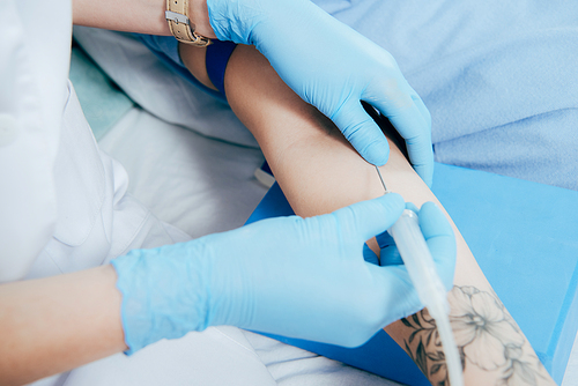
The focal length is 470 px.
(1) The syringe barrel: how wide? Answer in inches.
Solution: 0.6
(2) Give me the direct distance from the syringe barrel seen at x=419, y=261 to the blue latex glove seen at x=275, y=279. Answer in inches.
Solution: 3.3
